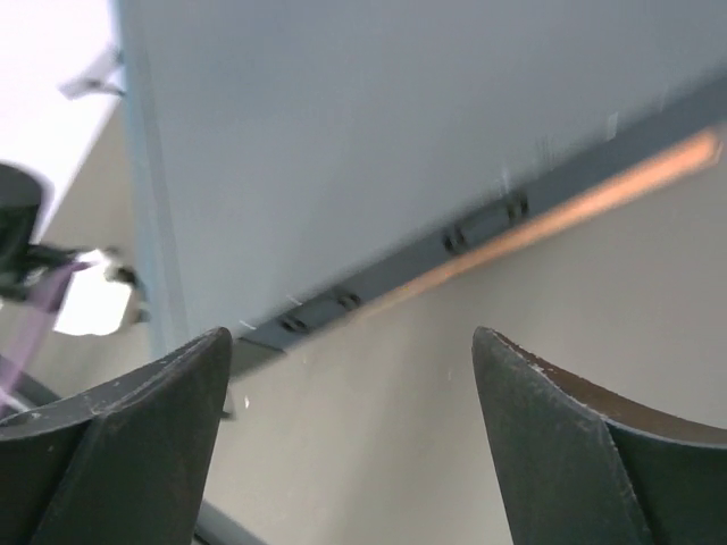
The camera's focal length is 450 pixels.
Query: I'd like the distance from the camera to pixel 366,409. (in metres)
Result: About 0.479m.
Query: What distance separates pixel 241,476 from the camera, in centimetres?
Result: About 50.5cm.
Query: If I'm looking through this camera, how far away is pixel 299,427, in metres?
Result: About 0.499m.
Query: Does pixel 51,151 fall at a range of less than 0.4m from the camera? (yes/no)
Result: No.
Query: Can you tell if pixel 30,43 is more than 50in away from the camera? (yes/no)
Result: No.
